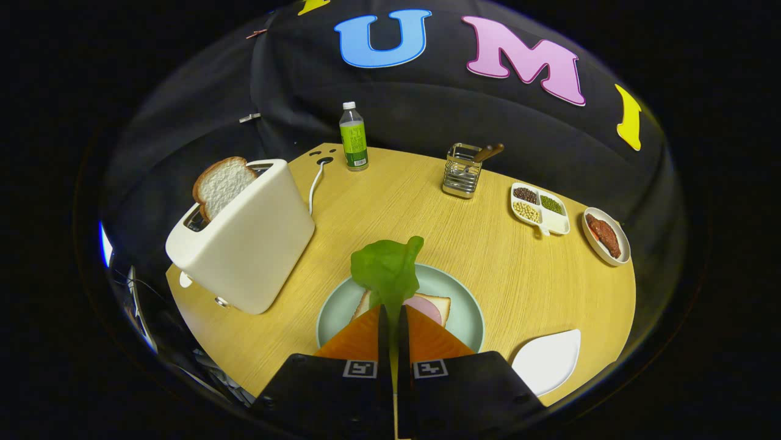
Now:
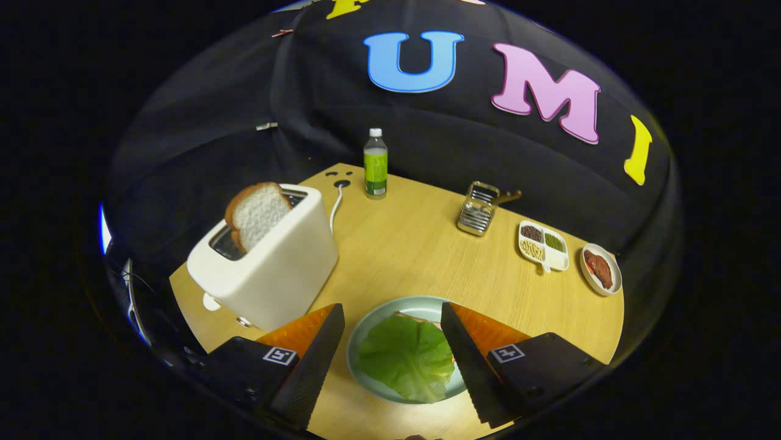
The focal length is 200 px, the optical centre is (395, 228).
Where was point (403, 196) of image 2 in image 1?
[385, 166]
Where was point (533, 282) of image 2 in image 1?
[531, 247]
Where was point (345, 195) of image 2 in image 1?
[326, 170]
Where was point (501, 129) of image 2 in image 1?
[481, 93]
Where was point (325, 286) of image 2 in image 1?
[303, 256]
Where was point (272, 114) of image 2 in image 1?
[254, 106]
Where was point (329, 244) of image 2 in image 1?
[301, 214]
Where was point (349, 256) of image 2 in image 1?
[328, 227]
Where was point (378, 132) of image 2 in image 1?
[351, 104]
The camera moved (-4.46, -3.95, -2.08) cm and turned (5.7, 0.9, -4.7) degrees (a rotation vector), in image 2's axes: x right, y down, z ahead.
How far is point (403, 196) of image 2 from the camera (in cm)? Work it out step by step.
Same point in image 1: (385, 166)
Lens distortion: too large to triangulate
Depth by eye: about 57.9 cm
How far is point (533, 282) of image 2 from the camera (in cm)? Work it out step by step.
Same point in image 1: (531, 247)
Lens distortion: too large to triangulate
Depth by eye: about 33.6 cm
